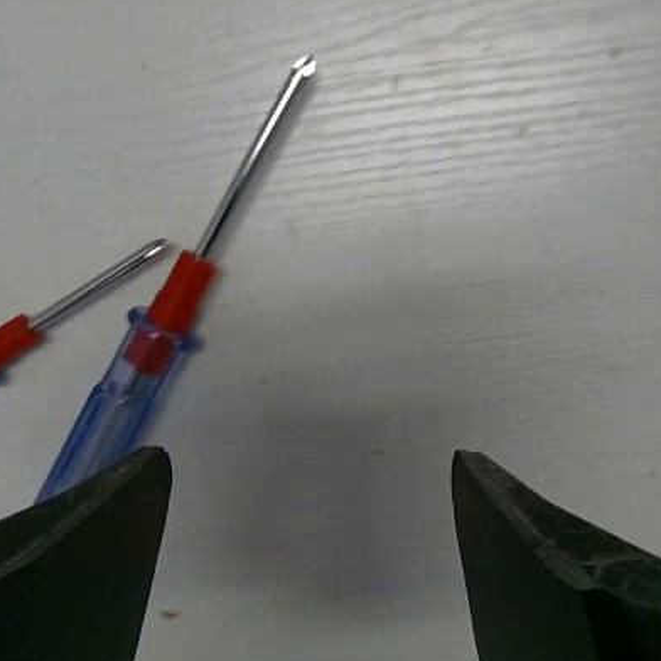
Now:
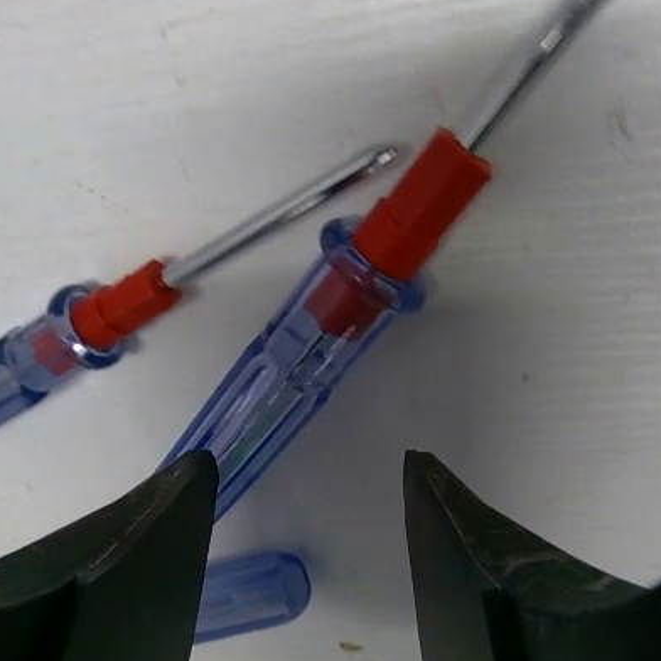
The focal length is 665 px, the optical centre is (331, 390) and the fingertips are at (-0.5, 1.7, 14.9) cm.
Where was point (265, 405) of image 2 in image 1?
[107, 426]
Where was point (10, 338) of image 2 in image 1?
out of view
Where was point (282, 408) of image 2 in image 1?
[118, 427]
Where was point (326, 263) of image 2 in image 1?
[133, 329]
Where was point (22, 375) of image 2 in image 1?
out of view
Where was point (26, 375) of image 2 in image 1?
out of view
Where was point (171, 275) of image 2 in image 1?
[33, 322]
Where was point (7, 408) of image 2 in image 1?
out of view
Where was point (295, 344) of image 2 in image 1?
[122, 383]
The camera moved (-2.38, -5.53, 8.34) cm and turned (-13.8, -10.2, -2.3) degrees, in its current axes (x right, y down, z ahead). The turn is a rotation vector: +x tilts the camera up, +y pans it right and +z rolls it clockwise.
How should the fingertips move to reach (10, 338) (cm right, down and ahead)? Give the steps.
In image 1: out of view, so can't triangulate
Estimated depth ≈ 15.3 cm
Right of the camera = (x - centre x) × depth / focal length = (10 - 331) × 15.3 / 665 = -7.4 cm
Down from the camera = (y - centre y) × depth / focal length = (338 - 390) × 15.3 / 665 = -1.2 cm
From the fingertips = (right, down, depth) - fingertips = (-7.4, -1.2, 15.3) - (-0.5, 1.7, 14.9) = (-6.9, -2.9, 0.4) cm
Would closing now pinch that exact spot? no
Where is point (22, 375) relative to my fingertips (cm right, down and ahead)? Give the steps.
In image 1: out of view, so can't triangulate
Estimated depth ≈ 15.3 cm
Right of the camera = (x - centre x) × depth / focal length = (22 - 331) × 15.3 / 665 = -7.1 cm
Down from the camera = (y - centre y) × depth / focal length = (375 - 390) × 15.3 / 665 = -0.3 cm
From the fingertips = (right, down, depth) - fingertips = (-7.1, -0.3, 15.3) - (-0.5, 1.7, 14.9) = (-6.6, -2.0, 0.4) cm
Would closing now pinch that exact spot? no
